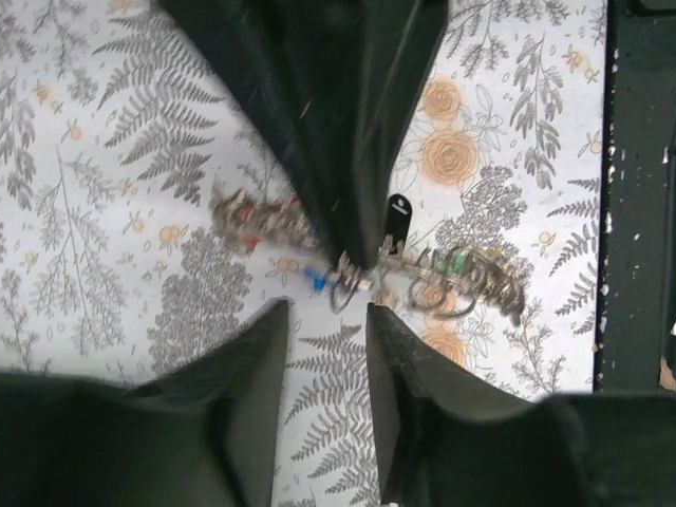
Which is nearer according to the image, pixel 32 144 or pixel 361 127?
pixel 361 127

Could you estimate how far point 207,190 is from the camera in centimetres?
35.0

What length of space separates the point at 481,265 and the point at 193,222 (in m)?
0.22

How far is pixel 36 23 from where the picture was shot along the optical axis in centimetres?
35.4

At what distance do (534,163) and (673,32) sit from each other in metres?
0.13

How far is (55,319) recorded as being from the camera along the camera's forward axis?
36.5 cm

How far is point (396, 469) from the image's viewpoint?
0.229 ft

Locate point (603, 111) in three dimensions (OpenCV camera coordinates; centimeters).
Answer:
(18.9, -10.1, 32.3)

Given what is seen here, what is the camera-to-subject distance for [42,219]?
36.2 centimetres

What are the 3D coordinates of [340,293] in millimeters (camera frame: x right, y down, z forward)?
(2, 30, 345)

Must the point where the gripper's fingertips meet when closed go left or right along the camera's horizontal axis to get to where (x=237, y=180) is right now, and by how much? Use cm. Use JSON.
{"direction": "left", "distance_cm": 7.4}

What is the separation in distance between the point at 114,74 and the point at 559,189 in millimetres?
347

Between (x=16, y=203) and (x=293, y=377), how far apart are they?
0.868 ft

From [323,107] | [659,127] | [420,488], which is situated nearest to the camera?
[420,488]

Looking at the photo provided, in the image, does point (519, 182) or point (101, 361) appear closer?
point (519, 182)

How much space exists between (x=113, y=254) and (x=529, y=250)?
32.0 centimetres

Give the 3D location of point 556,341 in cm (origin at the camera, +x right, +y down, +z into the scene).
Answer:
(16.1, 6.5, 33.4)

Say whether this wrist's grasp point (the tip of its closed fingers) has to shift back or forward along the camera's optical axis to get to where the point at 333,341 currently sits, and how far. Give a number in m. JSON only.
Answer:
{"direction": "forward", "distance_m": 0.198}

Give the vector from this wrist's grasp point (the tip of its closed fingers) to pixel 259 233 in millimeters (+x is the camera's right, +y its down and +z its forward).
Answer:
(-57, -35, 199)

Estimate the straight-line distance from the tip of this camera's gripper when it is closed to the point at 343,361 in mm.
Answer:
208

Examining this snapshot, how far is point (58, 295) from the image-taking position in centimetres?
36.4

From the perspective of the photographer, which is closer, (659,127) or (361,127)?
(361,127)

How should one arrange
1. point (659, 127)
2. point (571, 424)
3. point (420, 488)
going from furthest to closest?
1. point (659, 127)
2. point (420, 488)
3. point (571, 424)

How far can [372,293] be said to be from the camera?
34.3 centimetres

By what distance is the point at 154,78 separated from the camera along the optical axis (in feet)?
1.14

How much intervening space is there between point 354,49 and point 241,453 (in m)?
0.07

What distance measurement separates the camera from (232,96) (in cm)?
9.4
